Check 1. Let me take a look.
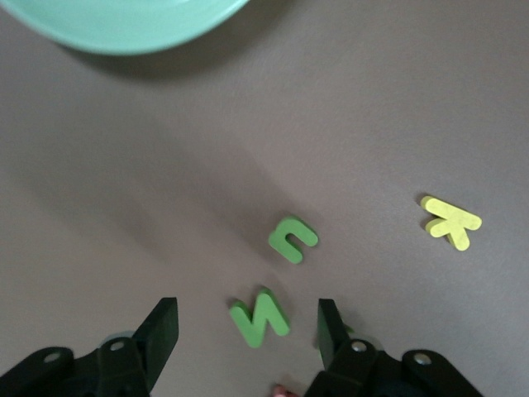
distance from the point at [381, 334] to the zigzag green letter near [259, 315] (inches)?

3.2in

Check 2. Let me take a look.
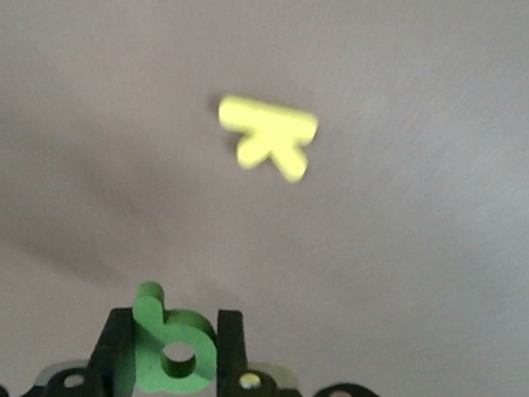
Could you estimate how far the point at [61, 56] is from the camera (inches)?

6.7in

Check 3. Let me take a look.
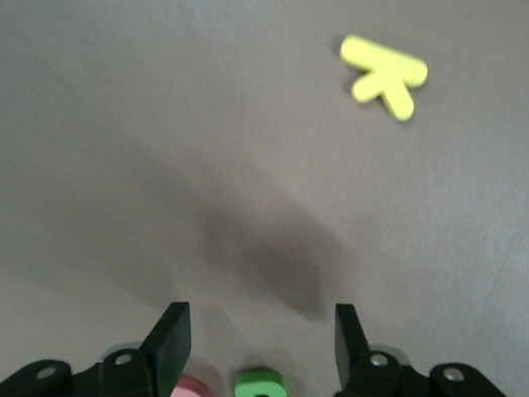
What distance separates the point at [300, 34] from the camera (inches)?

5.9in

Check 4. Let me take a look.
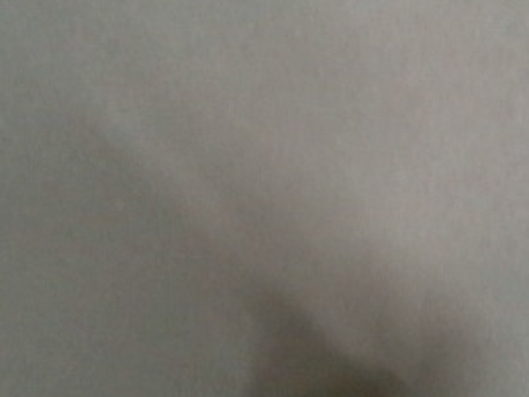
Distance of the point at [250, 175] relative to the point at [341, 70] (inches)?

1.0in

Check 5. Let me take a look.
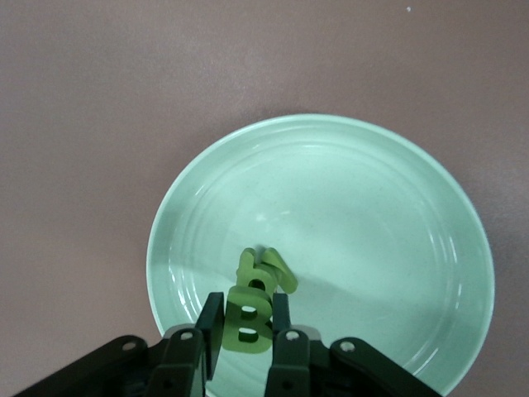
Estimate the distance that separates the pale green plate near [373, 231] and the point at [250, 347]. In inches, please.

3.9in

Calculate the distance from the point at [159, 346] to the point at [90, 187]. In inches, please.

5.9in

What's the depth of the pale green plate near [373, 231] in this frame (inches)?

7.7in

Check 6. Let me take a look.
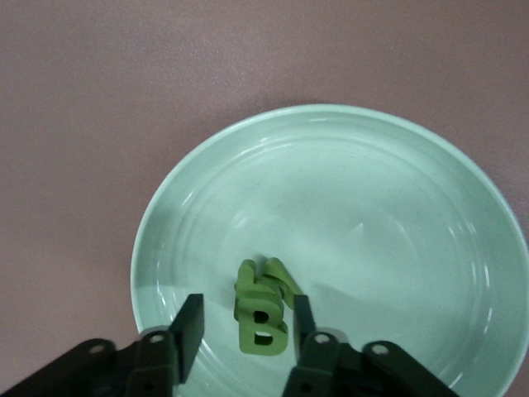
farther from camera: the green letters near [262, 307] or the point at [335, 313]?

the point at [335, 313]

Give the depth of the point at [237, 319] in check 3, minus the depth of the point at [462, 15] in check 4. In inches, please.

1.4in

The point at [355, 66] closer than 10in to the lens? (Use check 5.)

yep

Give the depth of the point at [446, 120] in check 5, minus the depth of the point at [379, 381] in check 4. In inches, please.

1.3in

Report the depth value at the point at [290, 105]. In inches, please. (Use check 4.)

5.8in

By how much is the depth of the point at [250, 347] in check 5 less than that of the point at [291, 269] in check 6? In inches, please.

1.2in

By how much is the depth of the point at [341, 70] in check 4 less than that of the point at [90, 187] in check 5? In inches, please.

3.2in

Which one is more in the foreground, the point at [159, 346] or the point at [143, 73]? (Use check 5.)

the point at [159, 346]

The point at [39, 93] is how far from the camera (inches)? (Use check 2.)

6.9in

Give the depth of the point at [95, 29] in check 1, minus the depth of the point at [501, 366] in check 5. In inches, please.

-1.3in

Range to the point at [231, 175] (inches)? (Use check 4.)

5.9in

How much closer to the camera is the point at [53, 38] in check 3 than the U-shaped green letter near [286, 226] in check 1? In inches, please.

1.4in

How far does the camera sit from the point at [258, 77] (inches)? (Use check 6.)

6.7in

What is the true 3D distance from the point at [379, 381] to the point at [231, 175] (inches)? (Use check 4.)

1.9in

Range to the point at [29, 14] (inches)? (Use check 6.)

7.0in

